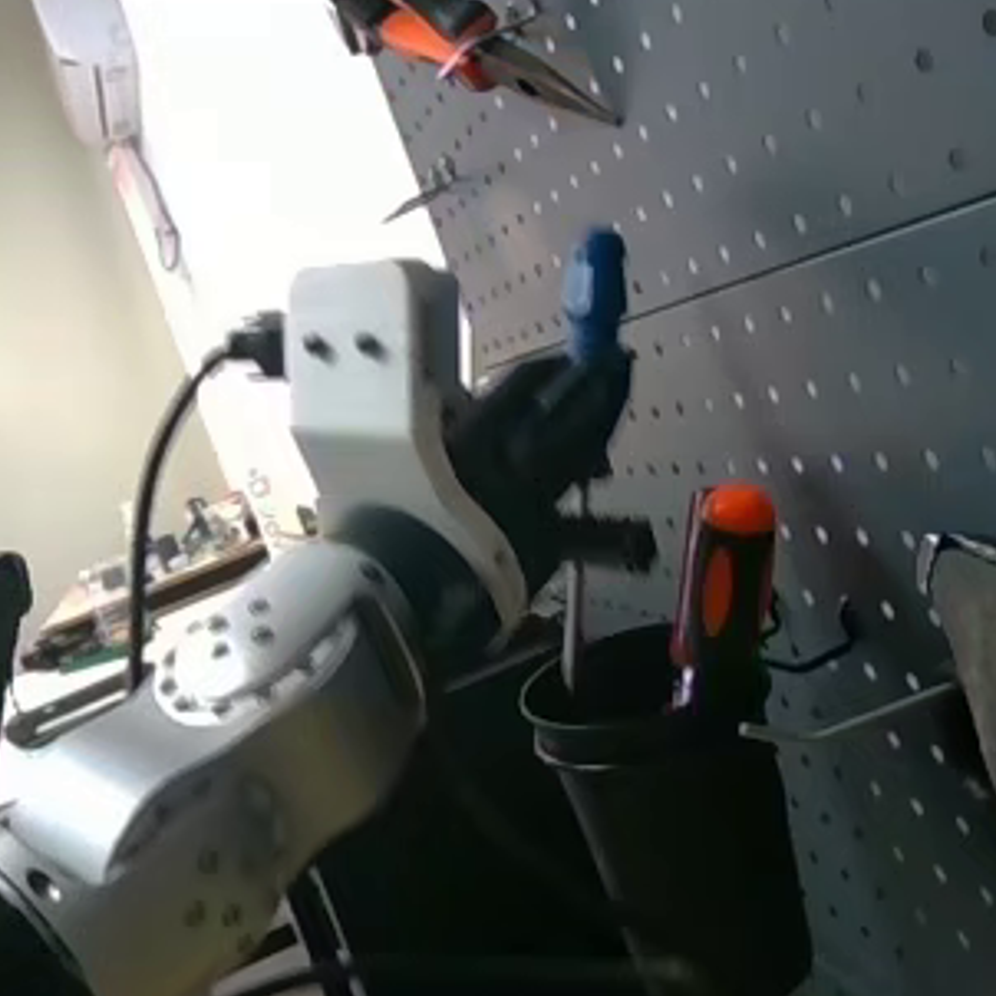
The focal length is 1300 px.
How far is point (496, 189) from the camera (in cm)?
57.0
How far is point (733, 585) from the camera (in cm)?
39.9
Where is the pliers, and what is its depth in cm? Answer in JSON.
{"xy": [400, 8], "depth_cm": 50.3}
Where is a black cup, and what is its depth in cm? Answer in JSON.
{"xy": [681, 799], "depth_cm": 41.0}
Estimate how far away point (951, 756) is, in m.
0.375
